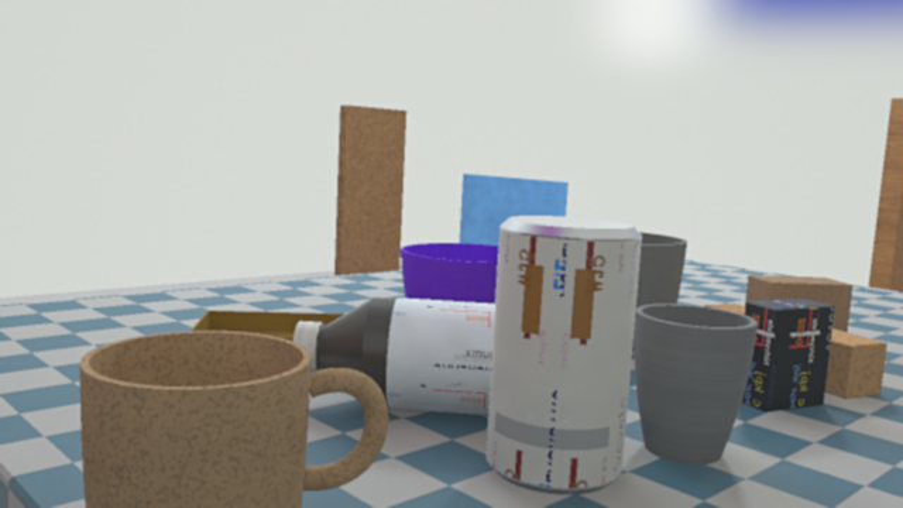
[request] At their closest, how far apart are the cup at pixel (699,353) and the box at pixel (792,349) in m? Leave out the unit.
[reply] 0.071
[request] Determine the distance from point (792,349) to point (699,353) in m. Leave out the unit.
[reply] 0.144
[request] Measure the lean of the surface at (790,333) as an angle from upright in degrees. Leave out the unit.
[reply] 0
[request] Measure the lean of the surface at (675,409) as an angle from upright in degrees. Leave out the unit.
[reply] 10
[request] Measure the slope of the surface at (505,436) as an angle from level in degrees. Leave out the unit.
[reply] 90
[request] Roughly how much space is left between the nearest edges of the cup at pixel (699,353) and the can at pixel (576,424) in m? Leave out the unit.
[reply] 0.019
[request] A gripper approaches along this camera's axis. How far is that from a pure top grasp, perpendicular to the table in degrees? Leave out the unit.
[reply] 82
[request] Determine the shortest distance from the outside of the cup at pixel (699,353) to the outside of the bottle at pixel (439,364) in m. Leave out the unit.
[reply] 0.049
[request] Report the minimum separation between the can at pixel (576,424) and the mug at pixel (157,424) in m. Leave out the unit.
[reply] 0.062
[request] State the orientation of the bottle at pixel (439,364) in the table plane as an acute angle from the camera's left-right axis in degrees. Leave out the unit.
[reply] 3
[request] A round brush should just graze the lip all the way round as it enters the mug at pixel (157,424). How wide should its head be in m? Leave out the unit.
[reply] 0.078
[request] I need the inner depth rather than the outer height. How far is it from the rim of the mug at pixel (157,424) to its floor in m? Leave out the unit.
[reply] 0.062
